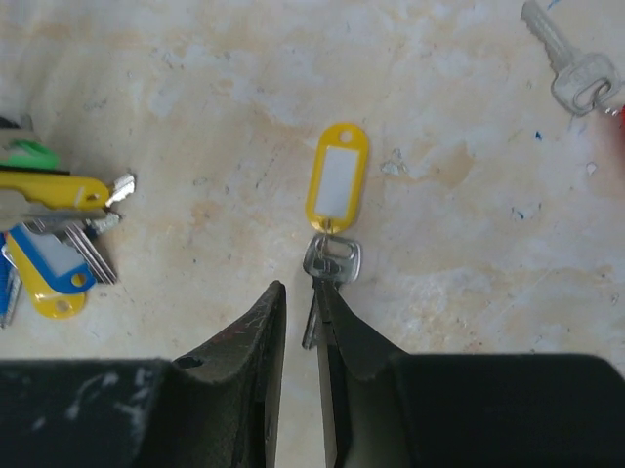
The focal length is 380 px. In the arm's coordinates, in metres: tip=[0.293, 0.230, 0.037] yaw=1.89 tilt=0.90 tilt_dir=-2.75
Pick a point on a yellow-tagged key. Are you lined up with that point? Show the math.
Yellow-tagged key: pixel (335, 189)
Going straight down, the gripper lands at: (308, 283)
Offset right in the image ≈ 0.012 m
Offset up in the image ≈ 0.041 m
Image right, in the arm's axes = (cos(yaw), sin(yaw)) = (cos(1.89), sin(1.89)) = (-0.314, 0.949)
Image up, in the arm's axes = (-sin(yaw), cos(yaw)) = (-0.949, -0.314)
Move = offset right × image right + offset up × image up = 0.012 × (-0.314, 0.949) + 0.041 × (-0.949, -0.314) = (-0.043, -0.001) m
New position = tip + move = (0.293, 0.230) + (-0.043, -0.001) = (0.250, 0.229) m
Length of the move = √((-0.043)² + (-0.001)²) = 0.043 m
Lined up (within 0.02 m)? 0.043 ≥ 0.02, so no
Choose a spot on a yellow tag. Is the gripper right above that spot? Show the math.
Yellow tag: pixel (55, 190)
Going straight down, the gripper lands at: (308, 283)
Offset right in the image ≈ -0.098 m
Offset up in the image ≈ 0.038 m
Image right, in the arm's axes = (cos(yaw), sin(yaw)) = (cos(1.89), sin(1.89)) = (-0.314, 0.949)
Image up, in the arm's axes = (-sin(yaw), cos(yaw)) = (-0.949, -0.314)
Move = offset right × image right + offset up × image up = -0.098 × (-0.314, 0.949) + 0.038 × (-0.949, -0.314) = (-0.005, -0.105) m
New position = tip + move = (0.293, 0.230) + (-0.005, -0.105) = (0.288, 0.125) m
Length of the move = √((-0.005)² + (-0.105)²) = 0.105 m
Lined up (within 0.02 m)? 0.105 ≥ 0.02, so no
